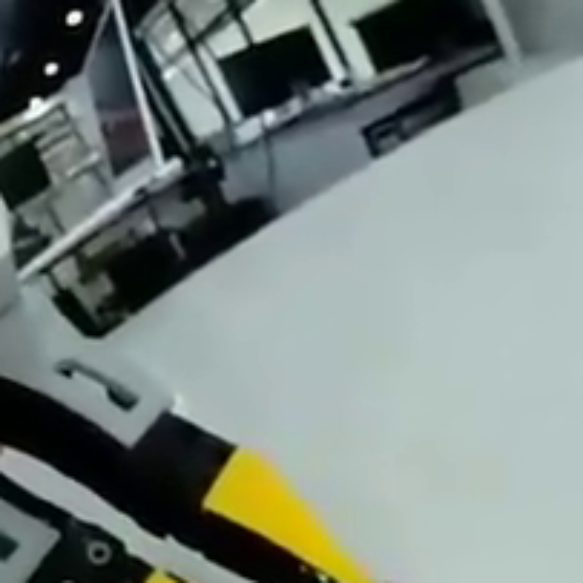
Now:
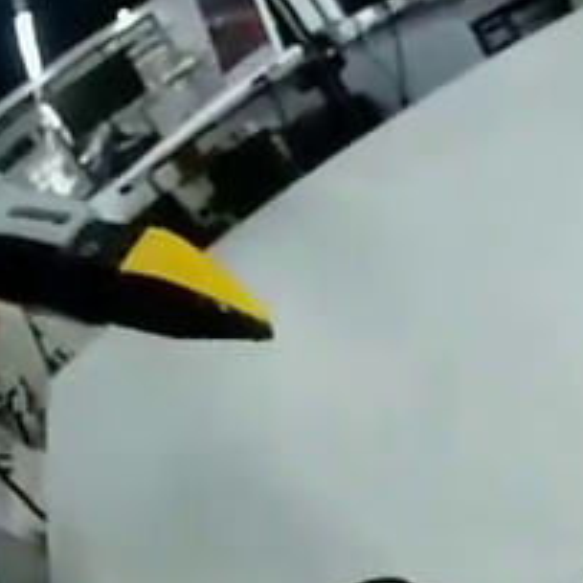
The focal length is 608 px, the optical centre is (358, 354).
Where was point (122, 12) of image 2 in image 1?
[34, 101]
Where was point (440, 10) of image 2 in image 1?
[335, 115]
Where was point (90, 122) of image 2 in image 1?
out of view
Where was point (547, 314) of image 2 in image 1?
[340, 412]
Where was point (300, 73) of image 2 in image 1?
[181, 184]
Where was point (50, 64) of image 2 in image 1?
out of view
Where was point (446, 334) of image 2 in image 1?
[258, 431]
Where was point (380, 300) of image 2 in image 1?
[213, 401]
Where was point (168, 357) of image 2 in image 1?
hidden
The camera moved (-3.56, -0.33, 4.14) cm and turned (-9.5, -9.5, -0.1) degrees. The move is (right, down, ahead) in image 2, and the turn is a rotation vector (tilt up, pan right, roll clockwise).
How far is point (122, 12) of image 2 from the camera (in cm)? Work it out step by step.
Same point in image 1: (34, 101)
Lens distortion: too large to triangulate
Depth ≈ 392.9 cm
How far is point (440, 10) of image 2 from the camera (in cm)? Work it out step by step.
Same point in image 1: (335, 115)
Lens distortion: too large to triangulate
Depth ≈ 174.5 cm
